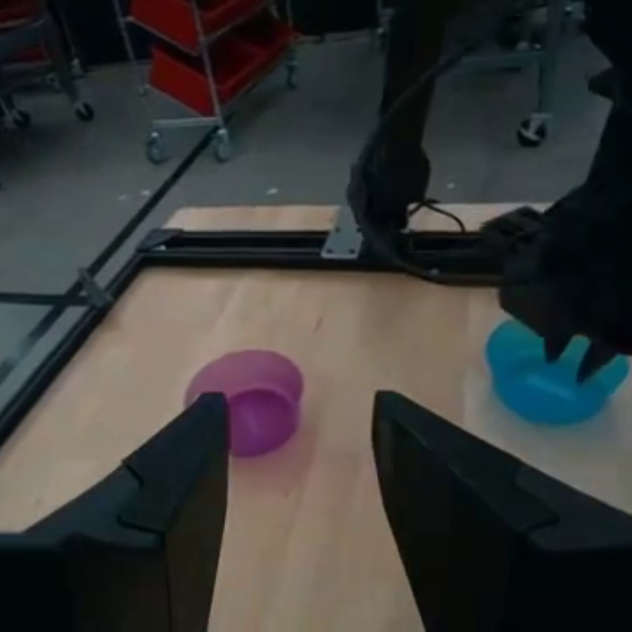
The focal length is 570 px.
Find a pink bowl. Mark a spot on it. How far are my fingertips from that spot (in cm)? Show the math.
Where the fingertips would meet: pixel (307, 420), depth ≈ 11.0 cm
Pink bowl: pixel (257, 376), depth ≈ 59.1 cm
Forward = object depth - fingertip depth = 59.1 - 11.0 = 48.1 cm
Right of the fingertips ≈ -0.8 cm
Down from the fingertips ≈ 3.8 cm
Straight-line distance = √(forward² + right² + down²) = √(48.1² + (-0.8)² + 3.8²) = 48.3 cm
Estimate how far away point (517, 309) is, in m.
0.349
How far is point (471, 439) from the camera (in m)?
0.084
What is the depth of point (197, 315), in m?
0.752
